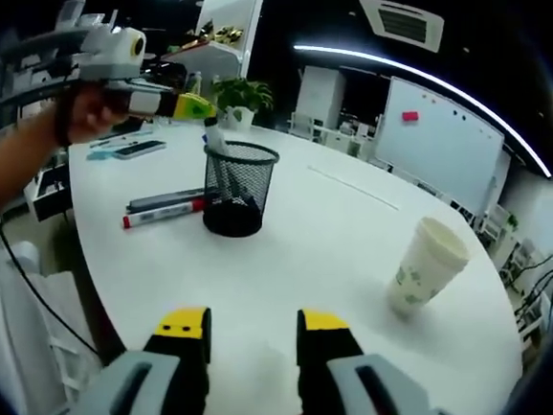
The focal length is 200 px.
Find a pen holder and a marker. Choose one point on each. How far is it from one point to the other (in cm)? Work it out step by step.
Pen holder: at (237, 179), depth ≈ 20.4 cm
Marker: at (196, 205), depth ≈ 27.4 cm
Difference in the image plane ≈ 6.9 cm
Depth difference = 27.4 − 20.4 = 7.0 cm
Distance = √(difference in the image plane² + depth difference²) = √(6.9² + 7.0²) = 9.8 cm
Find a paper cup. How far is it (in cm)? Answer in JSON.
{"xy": [417, 267], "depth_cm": 13.9}
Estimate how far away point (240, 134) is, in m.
0.93
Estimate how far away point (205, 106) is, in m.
0.18
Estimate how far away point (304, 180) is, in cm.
47.8
